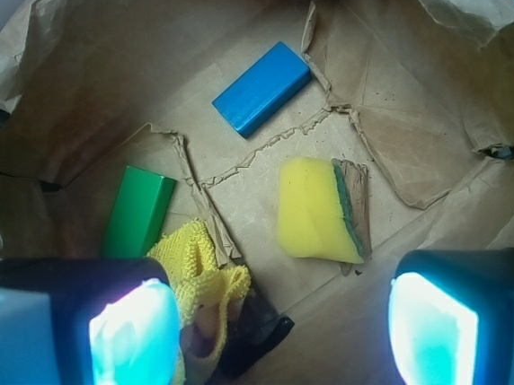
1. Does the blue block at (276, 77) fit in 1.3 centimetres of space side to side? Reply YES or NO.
NO
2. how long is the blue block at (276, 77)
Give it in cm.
It measures roughly 6.1 centimetres.
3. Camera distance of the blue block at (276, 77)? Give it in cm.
I'd say 18.7 centimetres.
